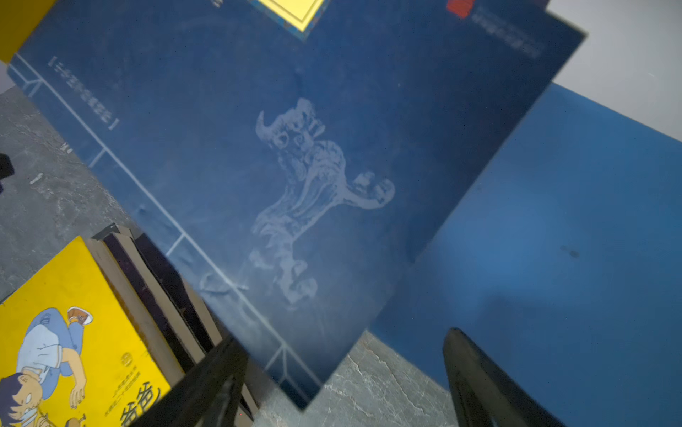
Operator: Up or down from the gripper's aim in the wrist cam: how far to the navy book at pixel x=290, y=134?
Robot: The navy book at pixel x=290, y=134 is 7.0 centimetres up.
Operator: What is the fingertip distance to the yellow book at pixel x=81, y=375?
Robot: The yellow book at pixel x=81, y=375 is 23.4 centimetres away.
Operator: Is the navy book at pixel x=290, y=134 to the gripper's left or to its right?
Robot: Pretty sure it's left.
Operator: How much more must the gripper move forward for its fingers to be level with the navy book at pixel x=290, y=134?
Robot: Close to 2.7 centimetres.
